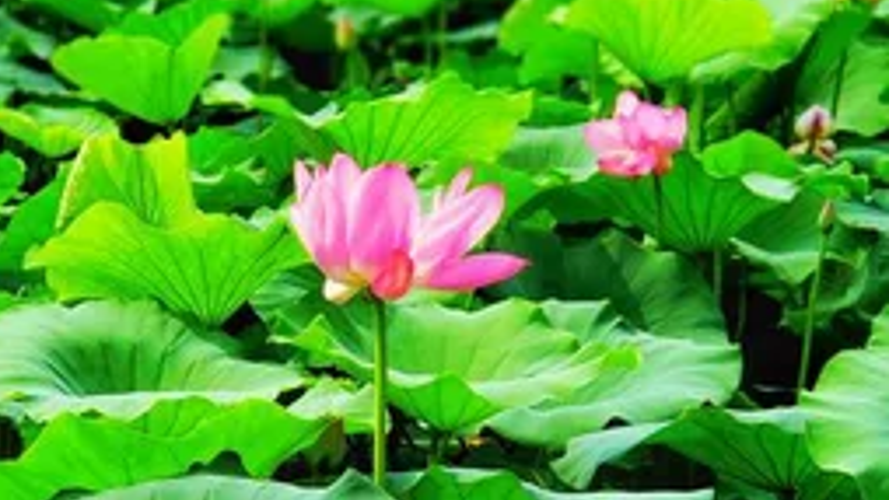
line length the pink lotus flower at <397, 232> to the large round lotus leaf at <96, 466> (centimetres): 35.8
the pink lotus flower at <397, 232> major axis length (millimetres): 220
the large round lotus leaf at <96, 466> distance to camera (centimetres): 359.2
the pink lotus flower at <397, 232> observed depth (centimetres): 353.1
